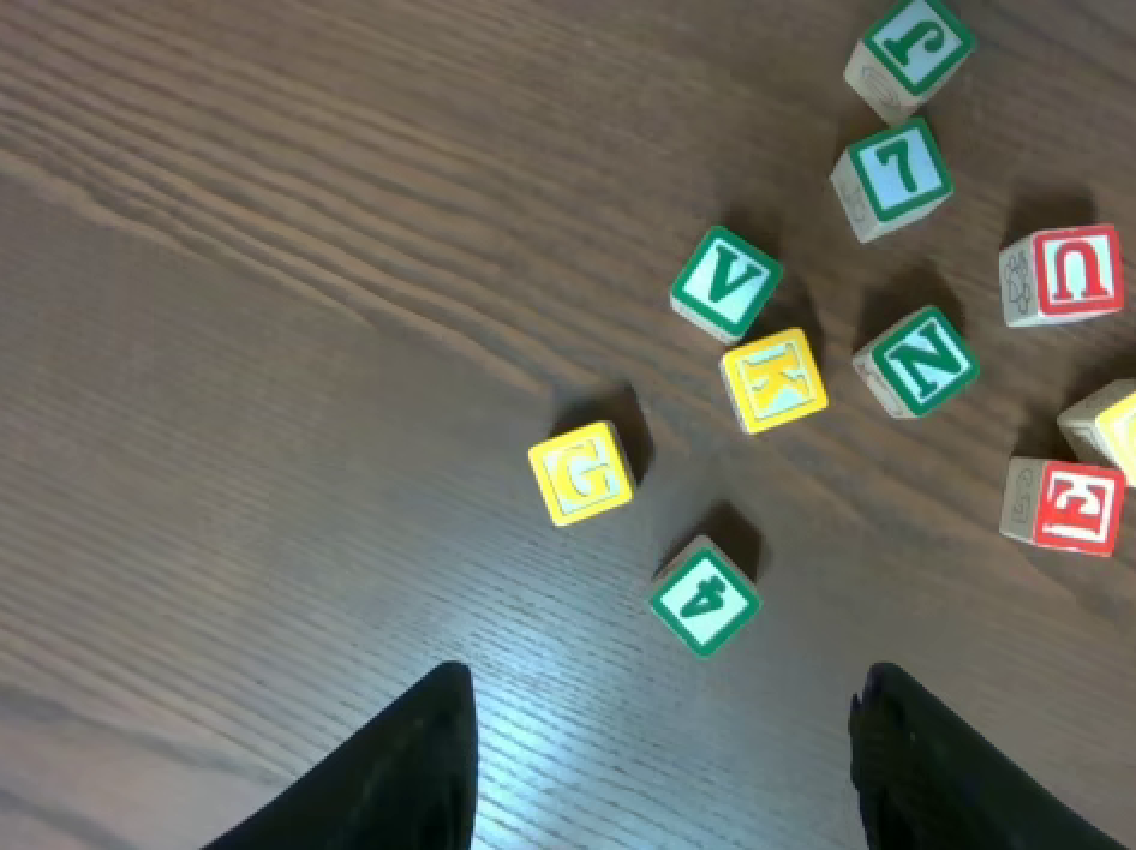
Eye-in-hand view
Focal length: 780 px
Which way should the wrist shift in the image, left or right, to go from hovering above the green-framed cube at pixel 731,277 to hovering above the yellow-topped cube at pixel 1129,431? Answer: right
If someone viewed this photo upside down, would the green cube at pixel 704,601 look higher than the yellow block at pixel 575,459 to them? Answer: yes
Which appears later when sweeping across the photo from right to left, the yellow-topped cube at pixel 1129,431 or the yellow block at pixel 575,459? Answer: the yellow block
